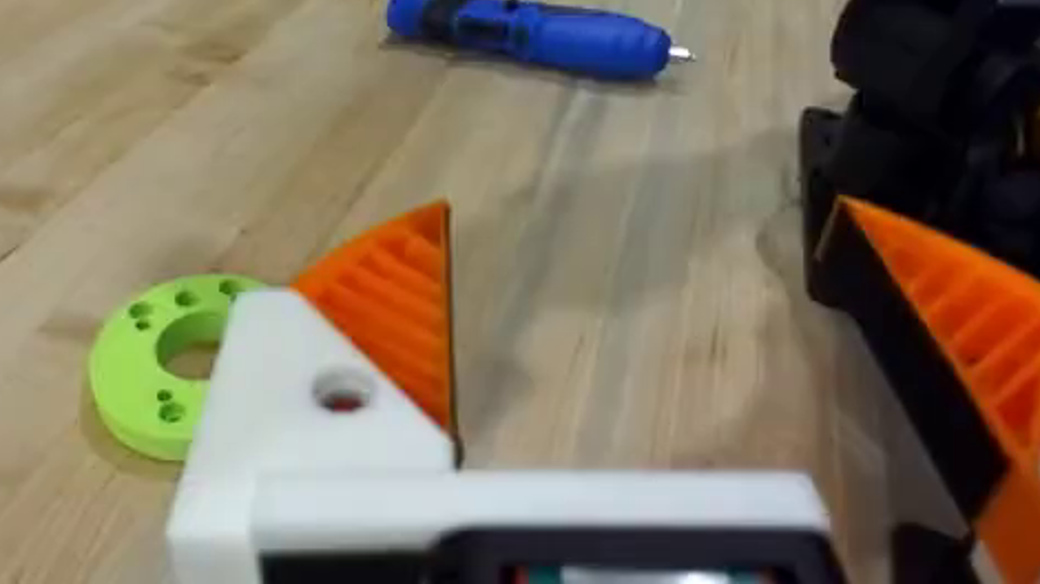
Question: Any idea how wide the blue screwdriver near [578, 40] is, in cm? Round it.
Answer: 4

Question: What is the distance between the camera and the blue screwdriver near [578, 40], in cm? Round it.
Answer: 56

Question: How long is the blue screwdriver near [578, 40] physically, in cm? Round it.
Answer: 23

